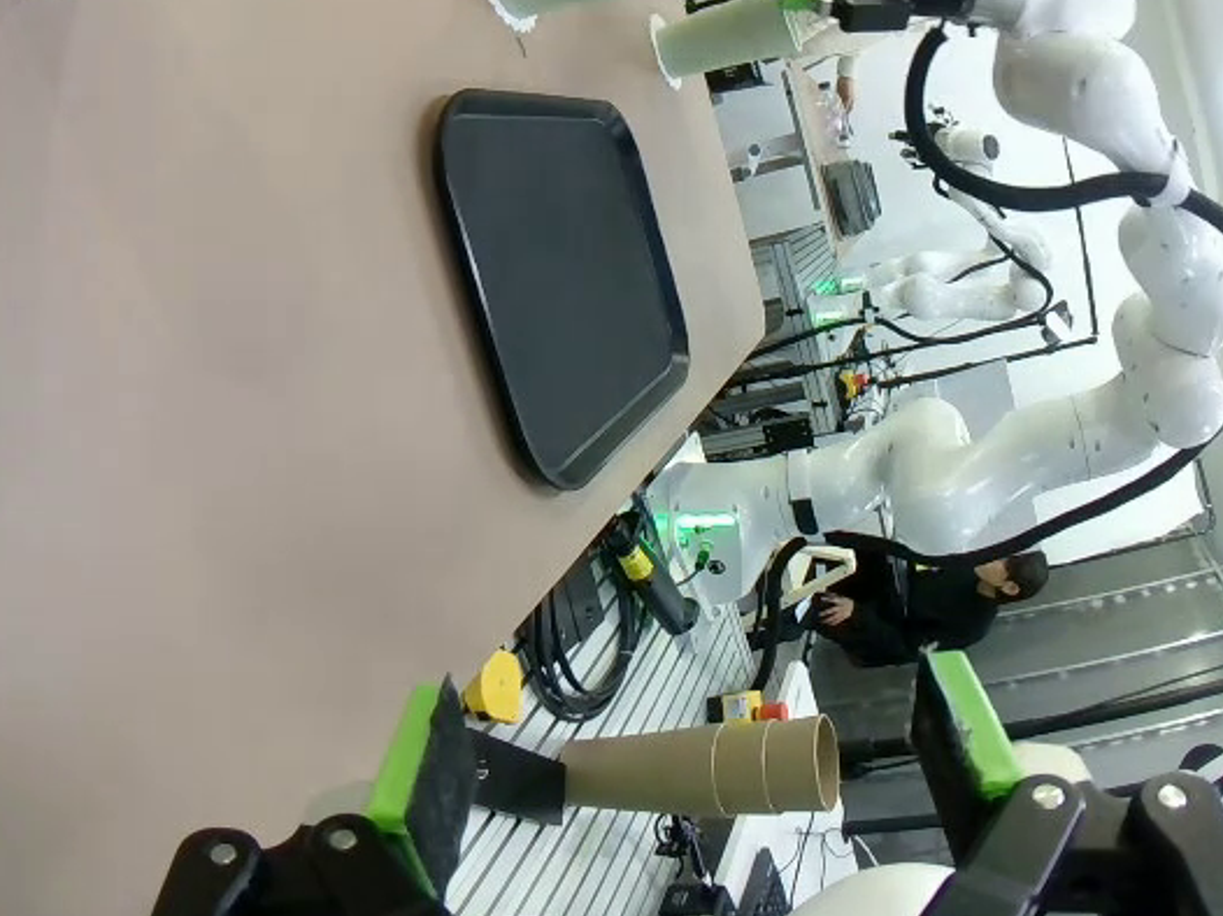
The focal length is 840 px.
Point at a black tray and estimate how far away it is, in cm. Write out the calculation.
Pixel: (563, 282)
Endpoints: (515, 93), (617, 451)
Apparent size = sqrt((617 - 515)^2 + (451 - 93)^2) = 372 px
True size: about 26.8 cm
Distance = focal length * true size / apparent size = 840 * 26.8 / 372 = 60.5 cm
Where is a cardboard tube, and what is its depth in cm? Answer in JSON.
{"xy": [694, 766], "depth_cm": 65.4}
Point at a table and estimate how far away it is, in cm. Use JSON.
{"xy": [205, 470], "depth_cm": 26.9}
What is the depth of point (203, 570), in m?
0.26
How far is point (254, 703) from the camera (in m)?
0.27
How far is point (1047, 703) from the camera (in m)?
3.45
